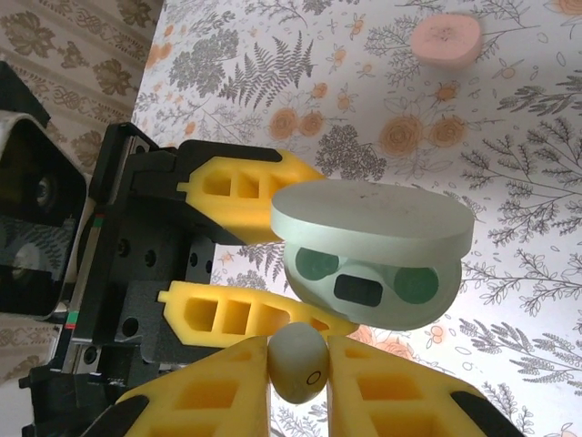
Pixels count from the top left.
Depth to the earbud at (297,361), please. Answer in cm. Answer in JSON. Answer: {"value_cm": 8.0}
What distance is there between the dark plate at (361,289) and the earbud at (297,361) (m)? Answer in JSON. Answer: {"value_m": 0.043}
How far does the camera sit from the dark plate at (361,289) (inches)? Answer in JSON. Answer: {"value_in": 4.5}
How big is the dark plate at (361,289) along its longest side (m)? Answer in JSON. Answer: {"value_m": 0.015}
